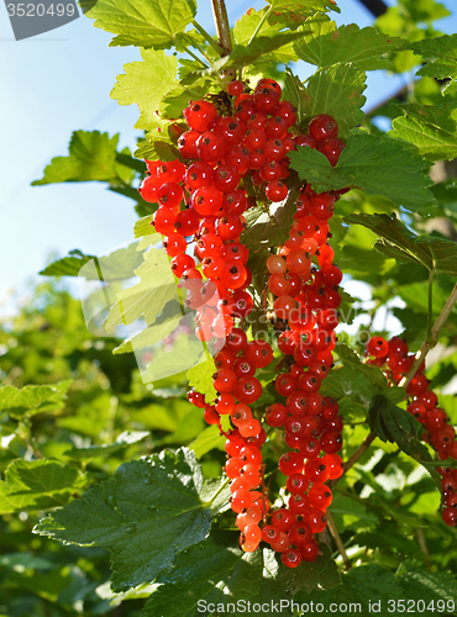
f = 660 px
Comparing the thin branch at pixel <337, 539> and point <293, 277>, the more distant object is the thin branch at pixel <337, 539>.
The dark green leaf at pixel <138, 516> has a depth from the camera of 236 mm.
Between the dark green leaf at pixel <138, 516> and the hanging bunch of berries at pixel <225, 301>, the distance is 86 mm.
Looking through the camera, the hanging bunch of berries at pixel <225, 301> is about 211 mm away.
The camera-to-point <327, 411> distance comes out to 222 mm.
